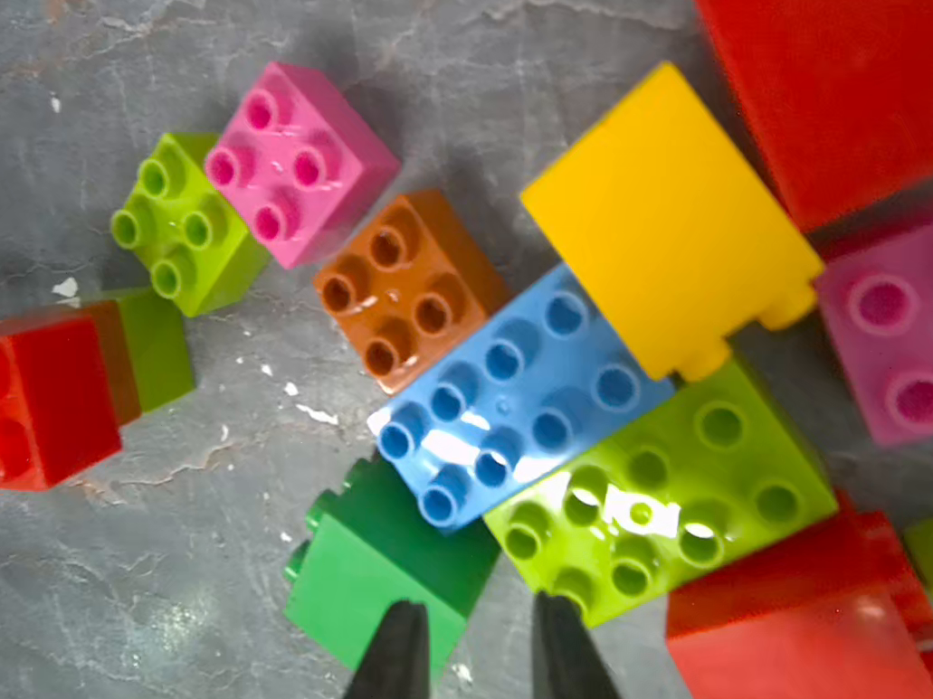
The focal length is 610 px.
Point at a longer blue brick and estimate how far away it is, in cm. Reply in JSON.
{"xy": [540, 383], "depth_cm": 12.3}
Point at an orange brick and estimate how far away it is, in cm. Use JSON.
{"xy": [408, 289], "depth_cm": 13.1}
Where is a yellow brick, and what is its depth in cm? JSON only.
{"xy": [680, 244], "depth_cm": 10.1}
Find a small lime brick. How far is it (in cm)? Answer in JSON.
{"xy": [179, 225], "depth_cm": 15.1}
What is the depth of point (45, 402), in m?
0.128
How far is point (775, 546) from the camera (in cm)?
11.6
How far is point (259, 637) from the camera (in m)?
0.195
